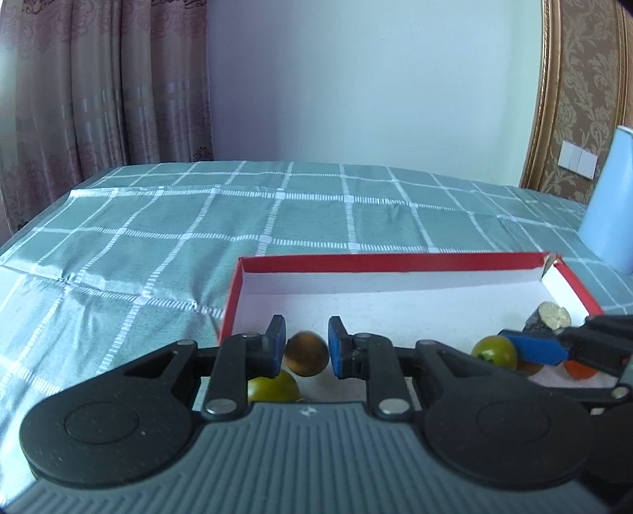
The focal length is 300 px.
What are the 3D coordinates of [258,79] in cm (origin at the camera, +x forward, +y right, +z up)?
(96.4, -18.9, 64.5)

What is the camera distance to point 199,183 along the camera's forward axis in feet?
1.38

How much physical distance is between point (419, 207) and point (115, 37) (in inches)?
36.35

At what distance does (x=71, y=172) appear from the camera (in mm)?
576

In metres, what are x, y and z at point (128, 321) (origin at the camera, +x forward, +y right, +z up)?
(0.193, -0.139, -0.054)

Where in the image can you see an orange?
(578, 370)

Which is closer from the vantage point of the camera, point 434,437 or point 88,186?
point 434,437

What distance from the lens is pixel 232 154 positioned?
3.824ft

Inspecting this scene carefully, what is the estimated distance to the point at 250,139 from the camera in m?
1.11

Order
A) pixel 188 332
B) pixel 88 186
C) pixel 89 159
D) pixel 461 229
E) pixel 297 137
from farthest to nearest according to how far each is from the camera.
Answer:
pixel 297 137 → pixel 89 159 → pixel 88 186 → pixel 461 229 → pixel 188 332

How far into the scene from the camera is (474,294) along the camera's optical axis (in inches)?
9.11

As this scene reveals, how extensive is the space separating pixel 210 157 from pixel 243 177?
860mm

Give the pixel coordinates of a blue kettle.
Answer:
(611, 221)

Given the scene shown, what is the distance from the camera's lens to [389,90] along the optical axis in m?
0.87

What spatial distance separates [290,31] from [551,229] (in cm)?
99.6

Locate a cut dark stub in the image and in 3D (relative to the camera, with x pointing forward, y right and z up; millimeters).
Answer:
[548, 316], at (168, 187, -51)

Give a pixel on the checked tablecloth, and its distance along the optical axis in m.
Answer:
[158,244], 0.280 m

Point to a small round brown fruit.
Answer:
[307,354]

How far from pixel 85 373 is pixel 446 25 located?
1.15 m

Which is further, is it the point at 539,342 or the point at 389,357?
the point at 539,342

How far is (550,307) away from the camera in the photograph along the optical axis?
176 millimetres

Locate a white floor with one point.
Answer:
(389,310)

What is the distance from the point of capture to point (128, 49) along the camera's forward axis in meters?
0.59
